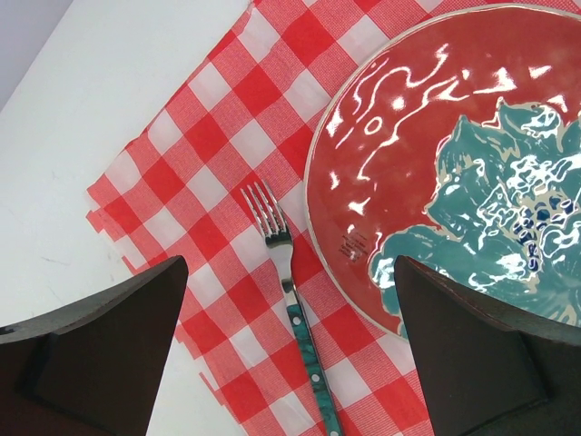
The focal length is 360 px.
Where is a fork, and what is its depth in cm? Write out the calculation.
Position in the image: (267, 213)
Opposite edges: (255, 182), (338, 416)
Size in pixels = √((338 − 255)² + (416 − 182)²) = 248 px
True size ≈ 19.1 cm
Distance = focal length × true size ÷ size in pixels = 360 × 19.1 ÷ 248 = 27.7 cm
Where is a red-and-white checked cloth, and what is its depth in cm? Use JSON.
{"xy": [237, 127], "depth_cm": 29.2}
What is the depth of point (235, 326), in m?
0.303
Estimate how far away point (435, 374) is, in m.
0.108
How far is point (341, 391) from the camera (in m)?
0.272
